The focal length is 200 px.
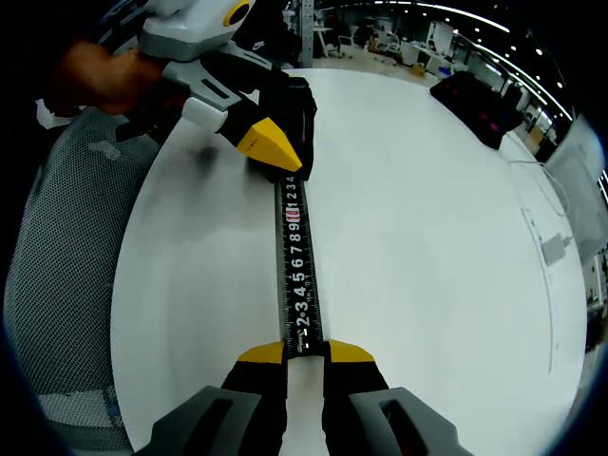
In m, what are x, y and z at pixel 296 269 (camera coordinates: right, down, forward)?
(-0.006, 0.018, 0.130)

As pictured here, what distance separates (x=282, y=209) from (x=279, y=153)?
4.5 cm

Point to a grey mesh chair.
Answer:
[56,286]

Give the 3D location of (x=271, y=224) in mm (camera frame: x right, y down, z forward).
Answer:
(-29, -14, 165)

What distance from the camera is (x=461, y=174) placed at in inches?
7.69

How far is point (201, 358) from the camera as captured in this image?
11.9cm

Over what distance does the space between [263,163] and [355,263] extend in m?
0.134

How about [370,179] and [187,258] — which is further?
[370,179]

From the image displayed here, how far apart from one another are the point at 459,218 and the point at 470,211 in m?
0.029

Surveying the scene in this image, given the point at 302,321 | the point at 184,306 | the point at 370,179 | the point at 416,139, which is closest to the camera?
the point at 302,321

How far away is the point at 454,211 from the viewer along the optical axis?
0.562 feet

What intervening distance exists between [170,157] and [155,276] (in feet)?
0.561

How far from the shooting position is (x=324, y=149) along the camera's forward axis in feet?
0.658

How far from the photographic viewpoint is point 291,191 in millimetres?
166

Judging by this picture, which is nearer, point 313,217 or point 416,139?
point 313,217

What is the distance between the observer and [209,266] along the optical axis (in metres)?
0.149

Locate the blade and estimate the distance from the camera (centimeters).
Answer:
(295, 266), 13.0 centimeters

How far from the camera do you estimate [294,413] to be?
0.340 feet

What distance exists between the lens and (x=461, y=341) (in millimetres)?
120
